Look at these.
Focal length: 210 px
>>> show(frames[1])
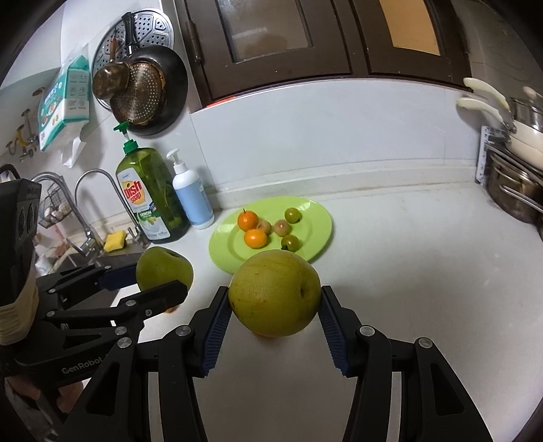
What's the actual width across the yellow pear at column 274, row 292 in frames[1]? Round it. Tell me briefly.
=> 5 cm wide.
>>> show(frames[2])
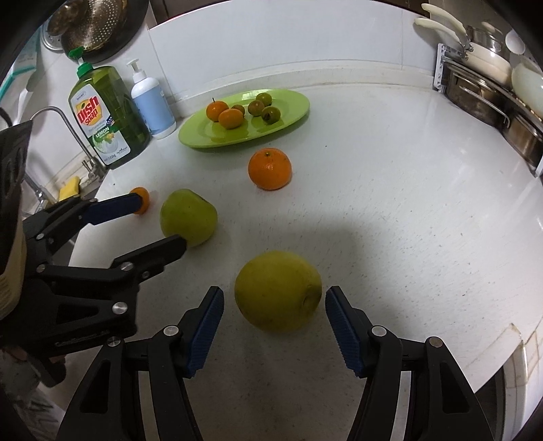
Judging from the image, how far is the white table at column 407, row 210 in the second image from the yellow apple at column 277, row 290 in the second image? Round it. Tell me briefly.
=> The distance is about 15 cm.
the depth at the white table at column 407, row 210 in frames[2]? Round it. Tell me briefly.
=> The white table at column 407, row 210 in frames[2] sits about 17 cm away.
